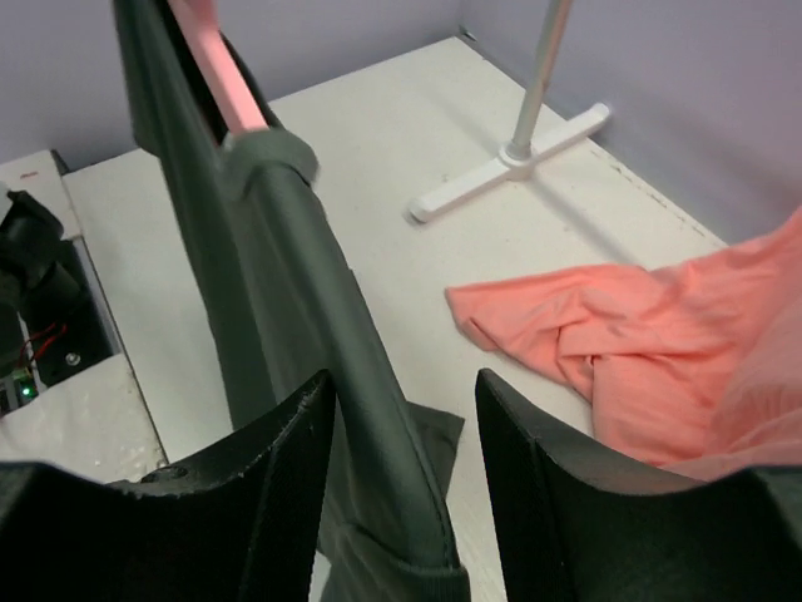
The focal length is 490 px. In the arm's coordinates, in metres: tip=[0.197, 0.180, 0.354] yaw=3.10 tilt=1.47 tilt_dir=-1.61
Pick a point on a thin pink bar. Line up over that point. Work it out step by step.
Thin pink bar: at (216, 53)
Spot straight below the gripper: (408, 546)
Gap right in the picture ≈ -0.061 m
Gap up in the picture ≈ 0.086 m
Picture right, in the arm's axes = (cos(yaw), sin(yaw)) = (cos(3.10), sin(3.10)) = (-0.999, 0.042)
Picture up, in the arm's axes = (-sin(yaw), cos(yaw)) = (-0.042, -0.999)
Move = gap right * picture right + gap up * picture up = -0.061 * (-0.999, 0.042) + 0.086 * (-0.042, -0.999) = (0.057, -0.088) m
Target = tip + move = (0.197, 0.180) + (0.057, -0.088) = (0.254, 0.092) m
Distance to move = sqrt(0.057^2 + (-0.088)^2) = 0.105 m
Lined up already (within 0.02 m)? 0.105 >= 0.02, so no
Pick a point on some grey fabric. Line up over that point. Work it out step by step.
Grey fabric: at (282, 297)
Spot straight below the gripper: (408, 546)
Gap right in the picture ≈ -0.038 m
Gap up in the picture ≈ 0.019 m
Picture right, in the arm's axes = (cos(yaw), sin(yaw)) = (cos(3.10), sin(3.10)) = (-0.999, 0.042)
Picture up, in the arm's axes = (-sin(yaw), cos(yaw)) = (-0.042, -0.999)
Move = gap right * picture right + gap up * picture up = -0.038 * (-0.999, 0.042) + 0.019 * (-0.042, -0.999) = (0.037, -0.021) m
Target = tip + move = (0.197, 0.180) + (0.037, -0.021) = (0.234, 0.159) m
Distance to move = sqrt(0.037^2 + (-0.021)^2) = 0.043 m
Lined up already (within 0.02 m)? 0.043 >= 0.02, so no
